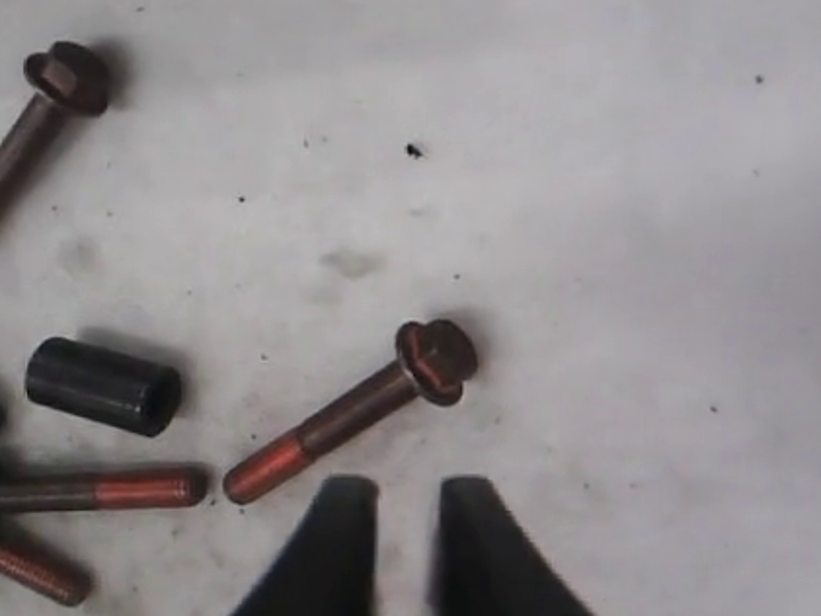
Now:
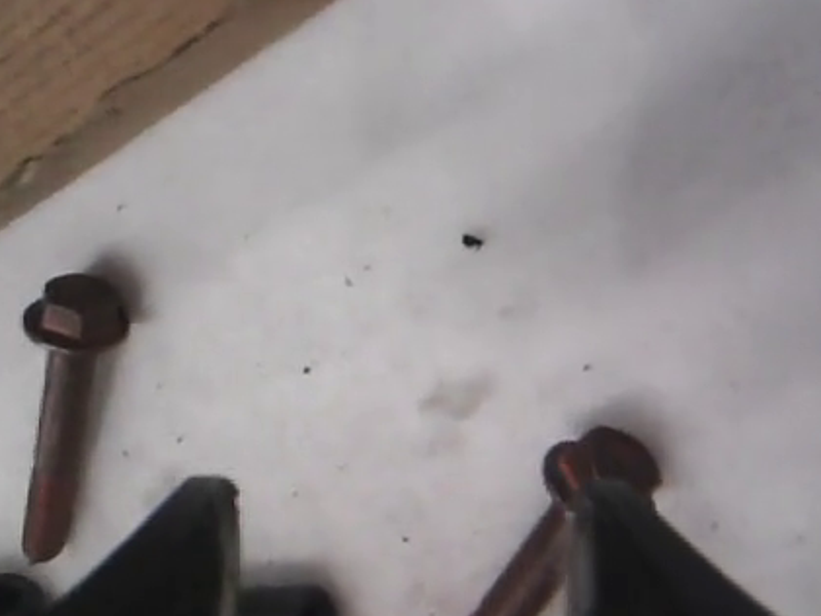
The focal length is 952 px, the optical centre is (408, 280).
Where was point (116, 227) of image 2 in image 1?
[129, 23]
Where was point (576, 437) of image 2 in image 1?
[426, 322]
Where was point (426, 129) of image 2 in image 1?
[414, 54]
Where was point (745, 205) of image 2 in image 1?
[612, 203]
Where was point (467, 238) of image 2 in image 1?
[410, 147]
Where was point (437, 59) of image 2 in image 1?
[445, 6]
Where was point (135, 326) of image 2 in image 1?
[111, 109]
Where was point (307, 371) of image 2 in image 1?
[241, 200]
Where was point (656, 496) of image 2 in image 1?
[466, 383]
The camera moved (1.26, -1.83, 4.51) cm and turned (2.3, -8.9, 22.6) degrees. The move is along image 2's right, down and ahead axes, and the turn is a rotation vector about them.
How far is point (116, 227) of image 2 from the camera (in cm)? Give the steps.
Match in image 1: (129, 23)
Lens distortion: small
With the camera's turn undone = (129, 23) rotated by (-2.3, 8.9, -22.6) degrees = (216, 164)
Parallax in x = 216 - 116 = 100 px
Pixels from centre = 216 - 408 = -192 px
Depth = (focal length · move right - pixels from centre · move ahead) / parallax = (952 · 1.26 - (-192) · 4.51) / 100 = (1199.52 - (-865.92)) / 100 = 2065.44 / 100 = 20.7 cm
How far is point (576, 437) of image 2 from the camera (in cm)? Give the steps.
Match in image 1: (426, 322)
Lens distortion: small
With the camera's turn undone = (426, 322) rotated by (-2.3, 8.9, -22.6) degrees = (595, 321)
Parallax in y = 321 - 437 = -116 px
Pixels from centre = 321 - 280 = 41 px
Depth = (focal length · move down - pixels from centre · move ahead) / parallax = (952 · (-1.83) - 41 · 4.51) / (-116) = (-1742.16 - 184.91) / (-116) = -1927.07 / (-116) = 16.6 cm
